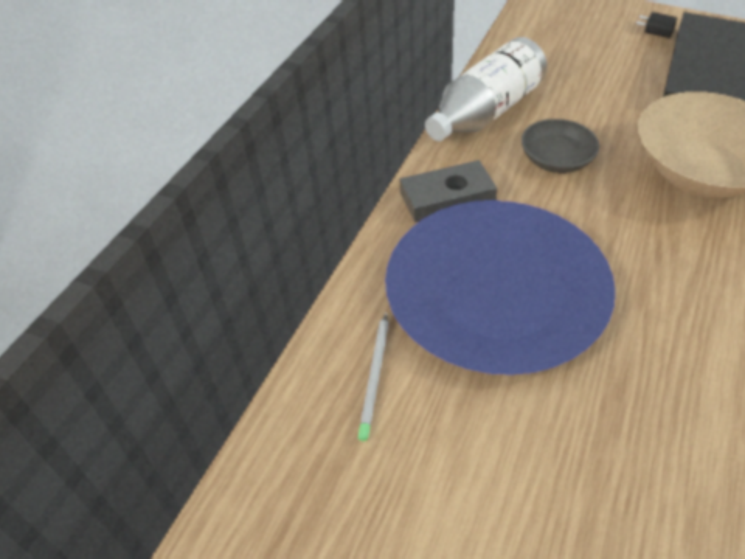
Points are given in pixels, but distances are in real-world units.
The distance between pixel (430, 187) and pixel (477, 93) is 13.9 centimeters.
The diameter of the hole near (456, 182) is 2.6 centimeters.
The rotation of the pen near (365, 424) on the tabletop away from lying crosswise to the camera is 81°.
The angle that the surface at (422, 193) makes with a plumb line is 90°.
